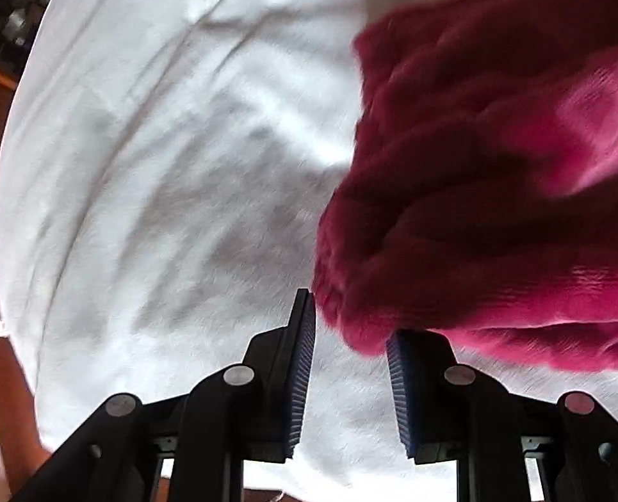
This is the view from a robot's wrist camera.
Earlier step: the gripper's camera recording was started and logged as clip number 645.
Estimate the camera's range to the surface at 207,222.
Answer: 25.2 centimetres
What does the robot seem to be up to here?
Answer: It seems to be grasping or handling the edge of a soft pink cloth.
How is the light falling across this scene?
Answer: The light is uneven, with bright patches on the white surface and darker shadows in the folds of the cloth.
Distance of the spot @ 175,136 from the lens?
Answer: 26.8 centimetres
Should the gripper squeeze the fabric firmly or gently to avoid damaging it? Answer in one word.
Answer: Gently
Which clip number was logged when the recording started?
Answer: Clip number 645
